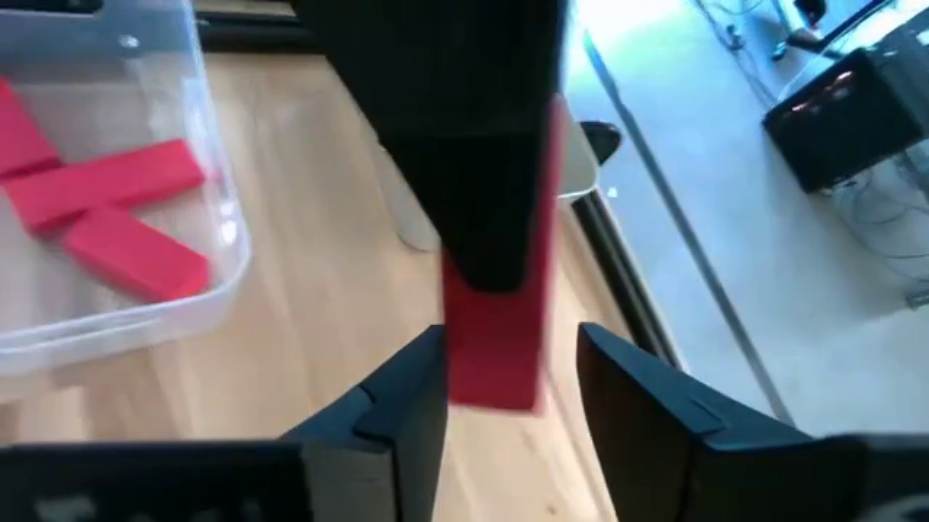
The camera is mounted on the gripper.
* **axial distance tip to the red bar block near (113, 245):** 136 mm.
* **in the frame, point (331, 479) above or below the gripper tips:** Below.
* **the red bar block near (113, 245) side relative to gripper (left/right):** Left.
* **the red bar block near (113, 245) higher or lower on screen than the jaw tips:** Higher.
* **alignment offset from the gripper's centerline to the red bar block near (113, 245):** 200 mm to the left and 22 mm down.
